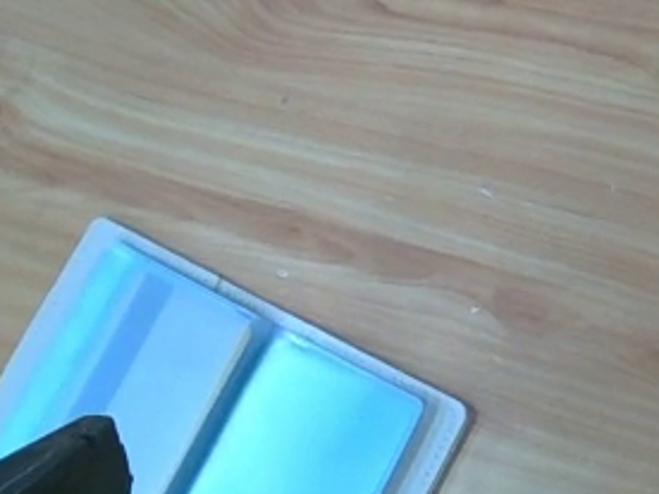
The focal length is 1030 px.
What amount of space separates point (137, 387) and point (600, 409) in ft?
0.51

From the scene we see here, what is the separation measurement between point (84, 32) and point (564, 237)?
209 mm

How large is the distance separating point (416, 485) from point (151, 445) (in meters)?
0.09

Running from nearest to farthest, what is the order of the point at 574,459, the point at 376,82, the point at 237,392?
the point at 574,459 < the point at 237,392 < the point at 376,82

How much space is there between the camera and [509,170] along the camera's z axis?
13.39 inches

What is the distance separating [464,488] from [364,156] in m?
0.12

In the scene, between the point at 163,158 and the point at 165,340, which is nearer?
the point at 165,340

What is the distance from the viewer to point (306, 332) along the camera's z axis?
343 millimetres

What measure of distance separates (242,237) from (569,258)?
0.12 m

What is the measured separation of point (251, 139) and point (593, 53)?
0.407 ft

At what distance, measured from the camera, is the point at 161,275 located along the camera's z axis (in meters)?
0.36

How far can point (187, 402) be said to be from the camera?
1.121ft

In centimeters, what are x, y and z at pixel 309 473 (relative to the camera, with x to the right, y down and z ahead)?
(-0.6, 7.2, 32.3)

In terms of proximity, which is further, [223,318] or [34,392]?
[34,392]

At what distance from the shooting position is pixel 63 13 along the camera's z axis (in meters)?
0.42

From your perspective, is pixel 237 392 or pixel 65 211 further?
pixel 65 211

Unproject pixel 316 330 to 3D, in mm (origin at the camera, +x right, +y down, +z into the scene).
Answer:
(-4, 28, 342)

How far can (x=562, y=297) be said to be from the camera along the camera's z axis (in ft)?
1.05

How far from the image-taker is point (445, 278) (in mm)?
336

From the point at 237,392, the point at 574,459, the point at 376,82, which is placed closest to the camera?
the point at 574,459

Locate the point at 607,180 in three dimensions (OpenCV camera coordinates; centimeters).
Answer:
(9.1, -2.1, 32.7)

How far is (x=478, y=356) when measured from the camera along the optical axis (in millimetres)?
325

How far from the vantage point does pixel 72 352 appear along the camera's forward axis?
0.37 m
